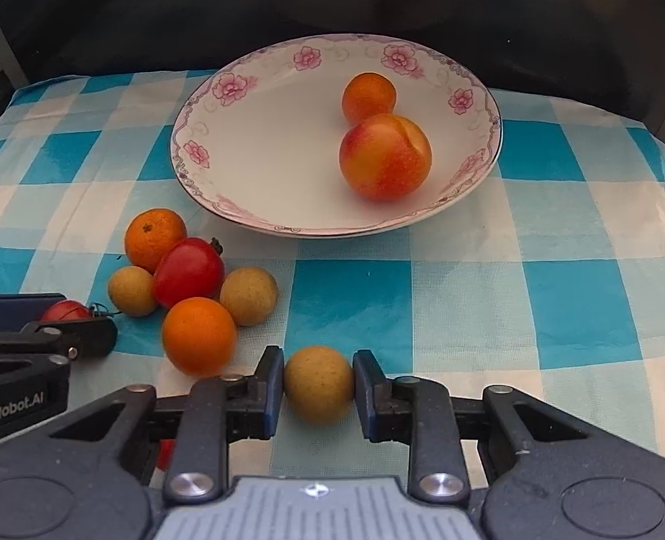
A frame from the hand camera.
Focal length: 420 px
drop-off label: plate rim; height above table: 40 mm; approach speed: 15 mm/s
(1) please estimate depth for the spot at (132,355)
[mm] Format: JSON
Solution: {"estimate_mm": 184}
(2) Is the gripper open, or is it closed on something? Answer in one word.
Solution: Closed
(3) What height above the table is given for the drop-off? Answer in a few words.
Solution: 40 mm
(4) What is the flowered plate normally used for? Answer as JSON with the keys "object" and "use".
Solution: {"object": "plate", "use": "holding or serving food"}
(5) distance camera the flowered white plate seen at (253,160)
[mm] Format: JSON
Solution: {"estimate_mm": 236}
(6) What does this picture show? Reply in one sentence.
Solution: A robotic gripper holds a small round tan fruit over a blue and white checked tablecloth, with other small fruits nearby and a flowered plate holding two fruits.
